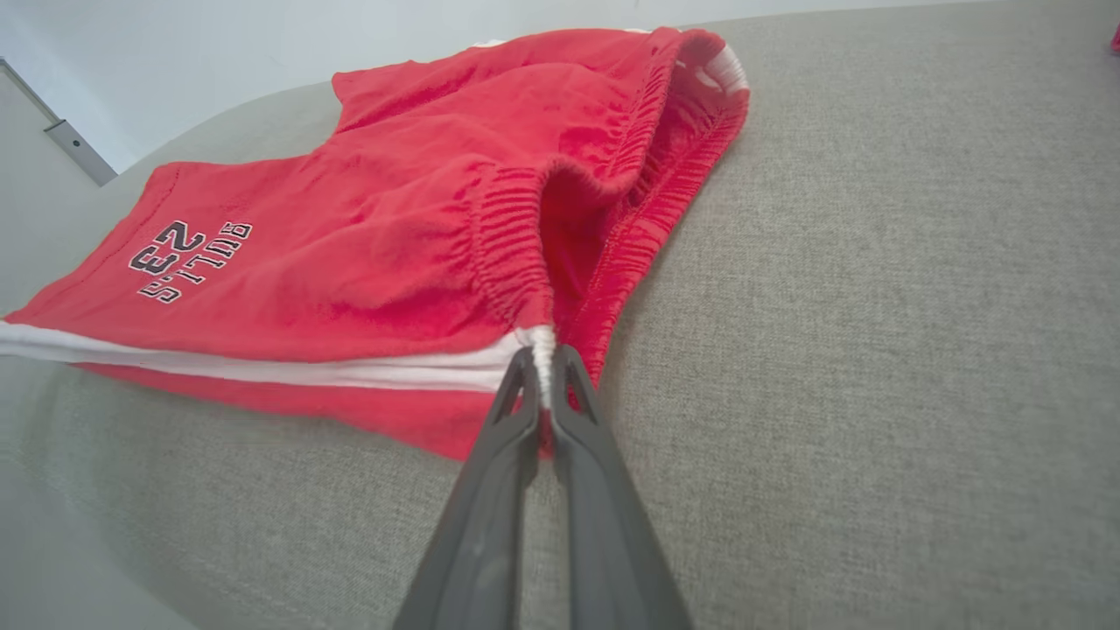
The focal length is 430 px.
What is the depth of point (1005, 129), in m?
0.166
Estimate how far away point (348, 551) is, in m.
0.130
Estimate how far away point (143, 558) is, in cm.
14.9
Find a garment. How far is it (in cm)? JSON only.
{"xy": [395, 227], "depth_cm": 14.7}
